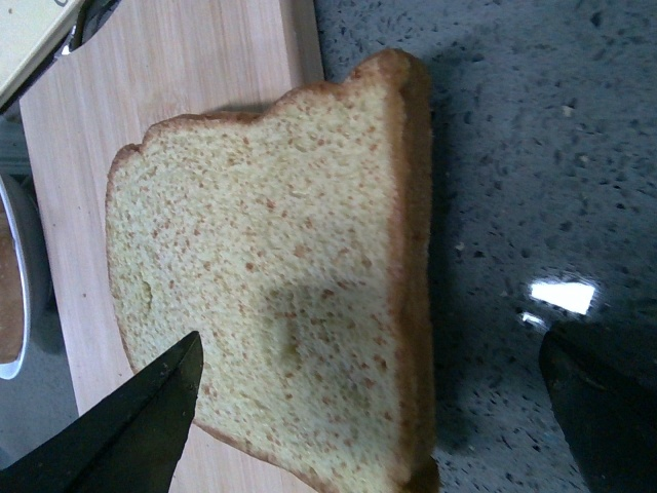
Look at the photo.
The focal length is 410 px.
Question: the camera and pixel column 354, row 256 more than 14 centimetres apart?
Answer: No.

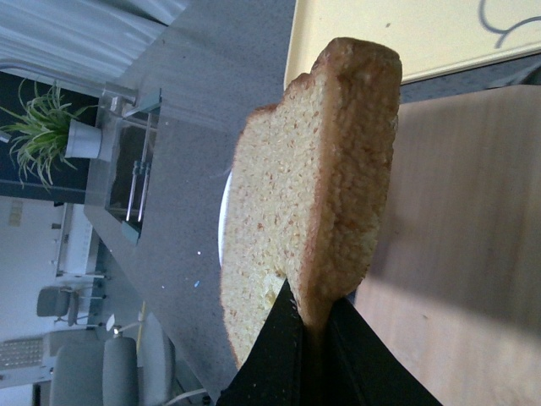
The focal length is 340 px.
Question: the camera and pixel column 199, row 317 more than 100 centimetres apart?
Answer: No.

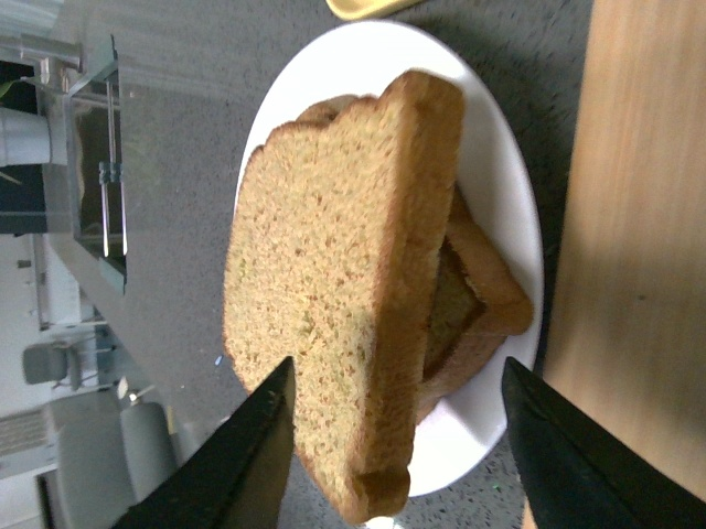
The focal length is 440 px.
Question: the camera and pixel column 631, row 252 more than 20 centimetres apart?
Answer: No.

